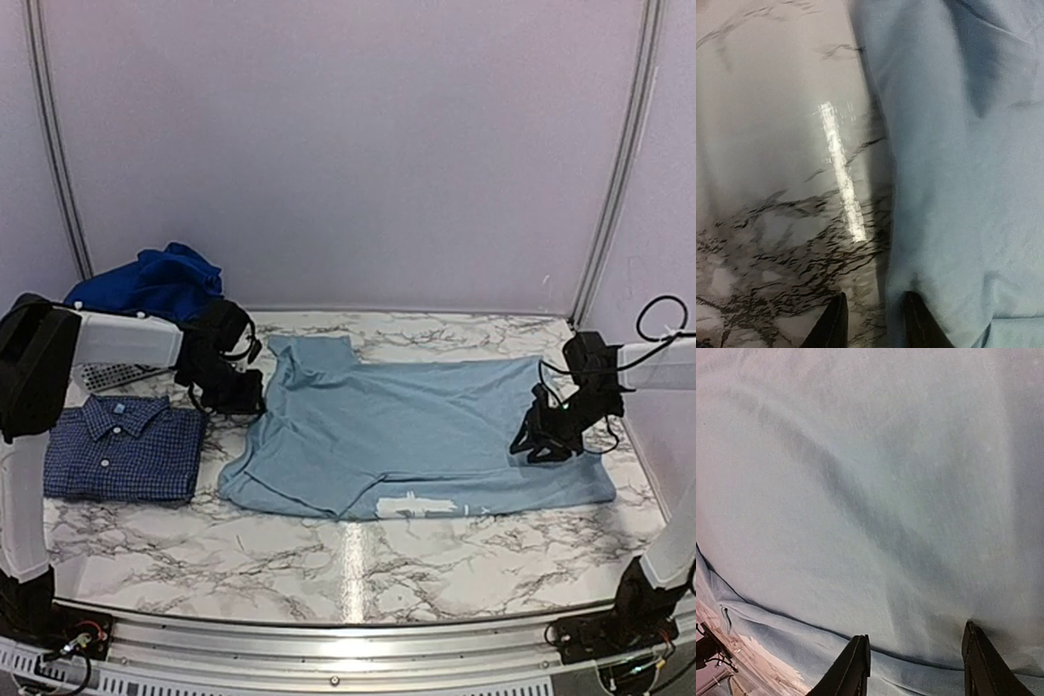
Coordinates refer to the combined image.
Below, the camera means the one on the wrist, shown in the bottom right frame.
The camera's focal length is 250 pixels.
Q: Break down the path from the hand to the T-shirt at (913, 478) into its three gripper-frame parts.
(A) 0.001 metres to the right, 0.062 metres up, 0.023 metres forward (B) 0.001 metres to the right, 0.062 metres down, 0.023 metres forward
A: (A) 0.001 metres to the right, 0.062 metres up, 0.023 metres forward
